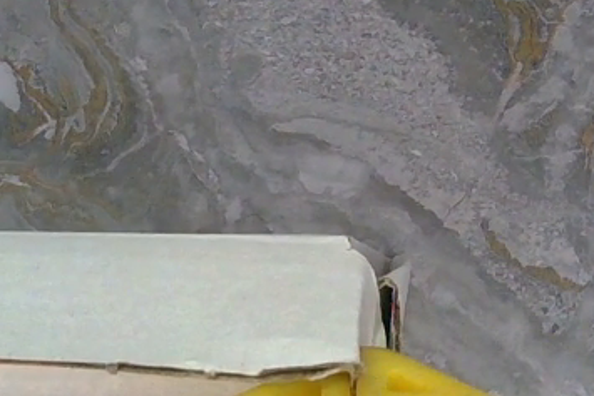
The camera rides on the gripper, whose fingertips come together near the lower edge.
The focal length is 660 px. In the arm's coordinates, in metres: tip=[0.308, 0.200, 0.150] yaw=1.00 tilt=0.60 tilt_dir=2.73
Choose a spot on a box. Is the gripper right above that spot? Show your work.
Box: pixel (72, 301)
Going straight down, the gripper lands at: (392, 307)
Offset right in the picture: about -0.042 m
Offset up in the picture: about 0.012 m
Picture right, in the arm's axes = (cos(yaw), sin(yaw)) = (cos(1.00), sin(1.00)) = (0.540, 0.841)
Picture up, in the arm's axes = (-sin(yaw), cos(yaw)) = (-0.841, 0.540)
Move = offset right * picture right + offset up * picture up = -0.042 * (0.540, 0.841) + 0.012 * (-0.841, 0.540) = (-0.033, -0.029) m
Goal = tip + move = (0.308, 0.200) + (-0.033, -0.029) = (0.275, 0.171) m
Distance to move = sqrt((-0.033)^2 + (-0.029)^2) = 0.044 m
Lined up (within 0.02 m)? 0.044 >= 0.02, so no
